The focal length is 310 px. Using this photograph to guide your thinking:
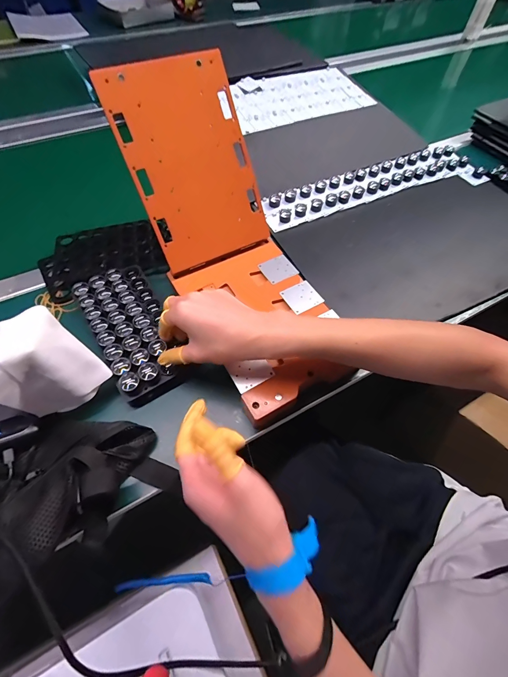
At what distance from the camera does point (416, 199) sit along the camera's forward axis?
59.9 centimetres

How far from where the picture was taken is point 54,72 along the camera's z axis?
36.38 inches

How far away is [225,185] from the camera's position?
0.432m

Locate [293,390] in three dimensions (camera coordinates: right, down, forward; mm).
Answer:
(46, 61, 364)

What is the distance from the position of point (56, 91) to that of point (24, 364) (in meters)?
1.108

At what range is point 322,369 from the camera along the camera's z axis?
37.5 centimetres

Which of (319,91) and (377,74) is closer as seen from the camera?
(319,91)

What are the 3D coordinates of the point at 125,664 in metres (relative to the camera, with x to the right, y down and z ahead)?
(-0.124, 0.313, 0.301)

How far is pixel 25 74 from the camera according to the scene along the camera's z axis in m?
0.914

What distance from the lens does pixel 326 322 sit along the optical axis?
33.1 centimetres

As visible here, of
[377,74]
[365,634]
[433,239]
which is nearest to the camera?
[365,634]

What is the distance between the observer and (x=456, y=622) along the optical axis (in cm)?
30.4

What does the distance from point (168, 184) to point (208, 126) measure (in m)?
0.093

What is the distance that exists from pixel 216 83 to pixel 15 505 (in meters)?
0.532

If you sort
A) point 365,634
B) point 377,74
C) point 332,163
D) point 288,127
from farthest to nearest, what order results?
point 377,74, point 332,163, point 288,127, point 365,634

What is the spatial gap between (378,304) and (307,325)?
20.4 cm

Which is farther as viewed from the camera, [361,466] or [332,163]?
[332,163]

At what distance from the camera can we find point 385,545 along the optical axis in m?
0.417

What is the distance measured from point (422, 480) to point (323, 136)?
0.735 m

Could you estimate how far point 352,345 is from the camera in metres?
0.321

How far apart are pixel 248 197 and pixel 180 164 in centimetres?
10.1

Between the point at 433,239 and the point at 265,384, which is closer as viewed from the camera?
the point at 265,384

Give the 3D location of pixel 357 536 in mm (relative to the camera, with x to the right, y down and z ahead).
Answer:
(137, 263, 415)
